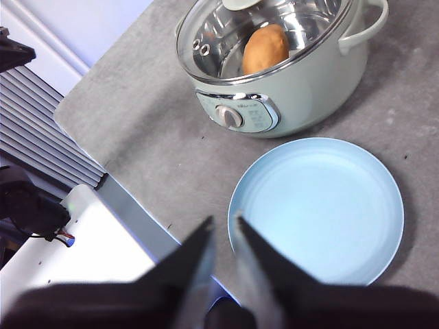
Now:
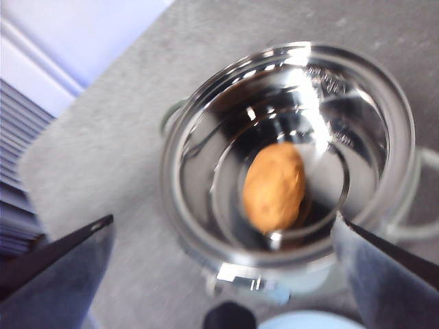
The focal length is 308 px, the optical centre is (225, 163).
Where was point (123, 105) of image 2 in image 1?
[140, 54]
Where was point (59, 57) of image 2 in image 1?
[75, 49]
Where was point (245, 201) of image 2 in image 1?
[245, 66]
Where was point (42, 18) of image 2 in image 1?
[59, 12]
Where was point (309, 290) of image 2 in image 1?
[292, 108]
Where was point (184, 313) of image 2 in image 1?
[204, 173]
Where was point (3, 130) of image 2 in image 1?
[27, 116]
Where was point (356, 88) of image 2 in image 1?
out of view
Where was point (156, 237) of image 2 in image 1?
[177, 134]
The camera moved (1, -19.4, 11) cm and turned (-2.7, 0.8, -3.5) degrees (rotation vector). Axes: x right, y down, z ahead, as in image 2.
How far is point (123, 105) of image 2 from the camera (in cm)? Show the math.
Match in image 1: (140, 54)
Lens distortion: small
Corrected for the turn = (140, 54) rotated by (2.7, -0.8, 3.5) degrees = (141, 32)
Shift in y = 32 - 105 = -73 px
Pixels from centre = 32 - 163 = -131 px
Depth = (focal length * move down - pixels from centre * move ahead) / shift = (308 * (-19.4) - (-131) * 11) / (-73) = (-5975.2 - (-1441)) / (-73) = -4534.2 / (-73) = 62.1 cm
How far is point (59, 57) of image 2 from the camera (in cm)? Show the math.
Match in image 1: (75, 49)
Lens distortion: small
Corrected for the turn = (75, 49) rotated by (2.7, -0.8, 3.5) degrees = (75, 22)
Shift in y = 22 - 57 = -35 px
Pixels from centre = 22 - 163 = -141 px
Depth = (focal length * move down - pixels from centre * move ahead) / shift = (308 * (-19.4) - (-141) * 11) / (-35) = (-5975.2 - (-1551)) / (-35) = -4424.2 / (-35) = 126.4 cm
